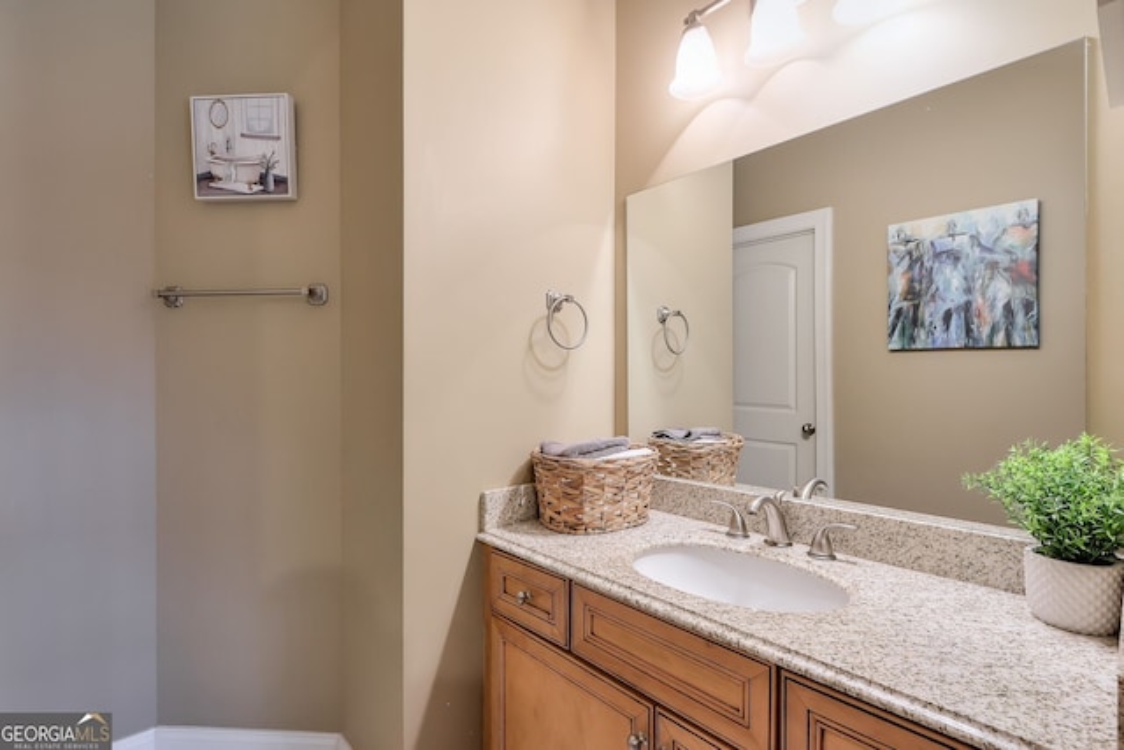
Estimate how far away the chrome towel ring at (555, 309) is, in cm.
173.0
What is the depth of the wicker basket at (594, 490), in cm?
151.8
